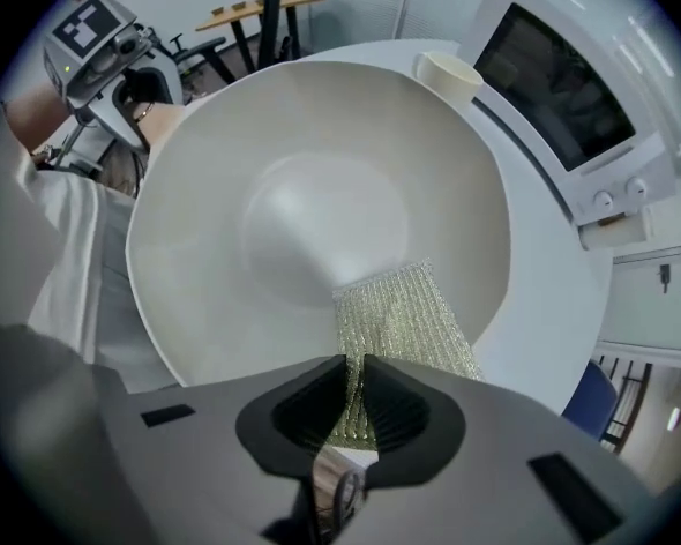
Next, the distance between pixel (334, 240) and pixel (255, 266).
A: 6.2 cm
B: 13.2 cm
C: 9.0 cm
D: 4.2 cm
C
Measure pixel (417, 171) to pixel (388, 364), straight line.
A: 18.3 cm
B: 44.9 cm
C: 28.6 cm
A
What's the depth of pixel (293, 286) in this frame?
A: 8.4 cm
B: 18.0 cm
B
